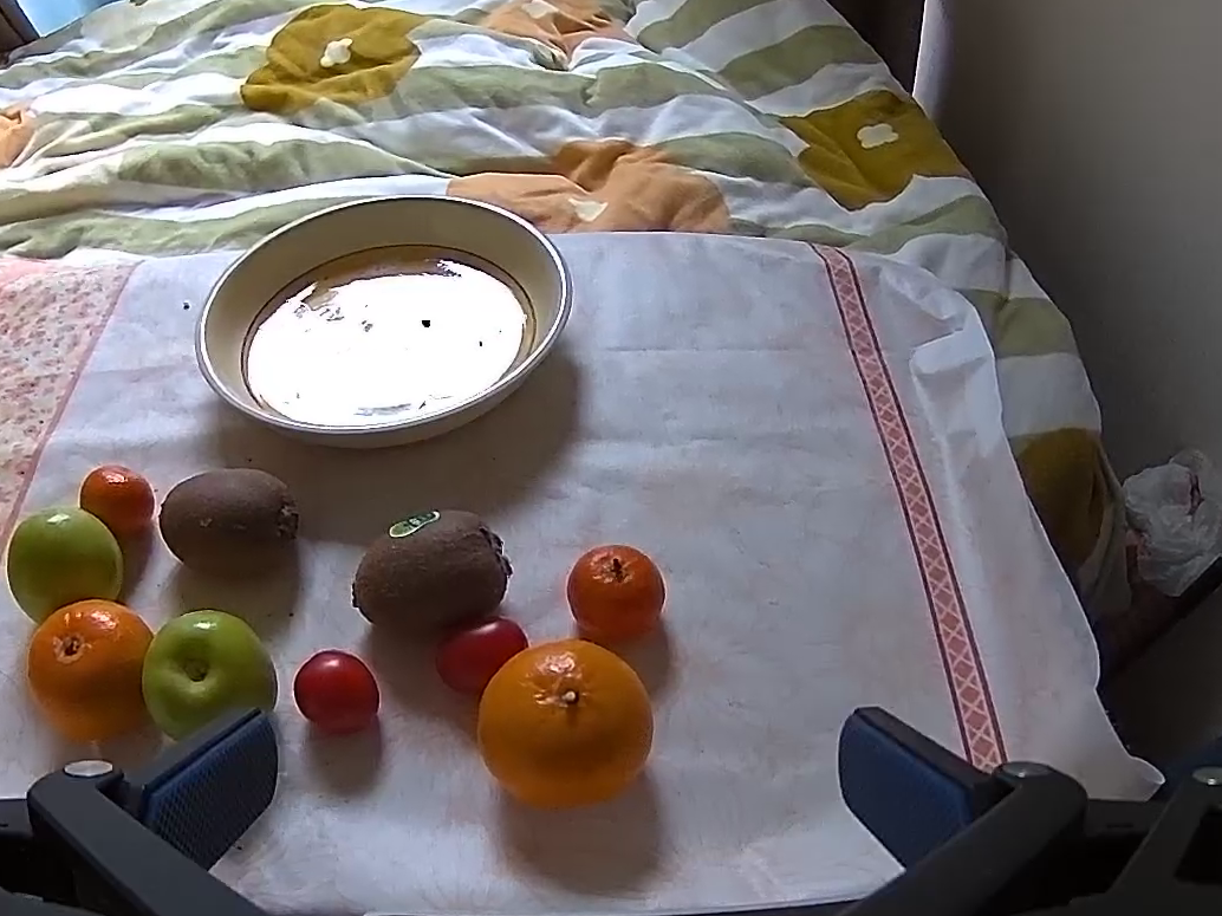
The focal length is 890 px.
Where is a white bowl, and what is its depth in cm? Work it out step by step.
Pixel: (442, 300)
Edges: (198, 355), (569, 287)
Size in the image = sqrt((569 - 198)^2 + (355 - 287)^2) = 377 px
Actual size ≈ 19.9 cm
Depth = focal length * actual size / size in the image = 890 * 19.9 / 377 = 47.0 cm
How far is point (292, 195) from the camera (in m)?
0.886
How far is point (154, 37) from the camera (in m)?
1.165
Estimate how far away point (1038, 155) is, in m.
1.031
